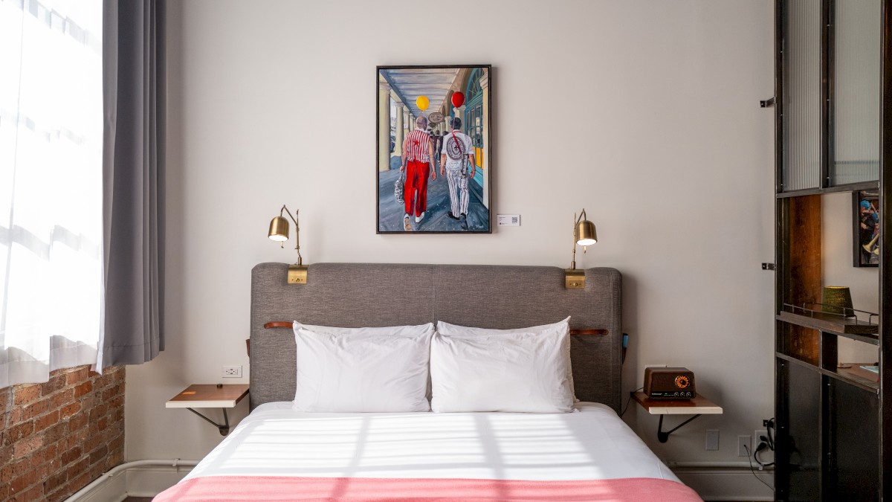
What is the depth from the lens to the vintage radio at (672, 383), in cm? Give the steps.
Edges: (643, 383), (694, 384)
Actual span across the line of sight ≈ 24.0 cm
Span in pixels = √((694 - 643)² + (384 - 383)²) = 51 px
Focal length ≈ 580 px
Depth = focal length · actual span / span in pixels = 580 · 24.0 / 51 = 272.9 cm
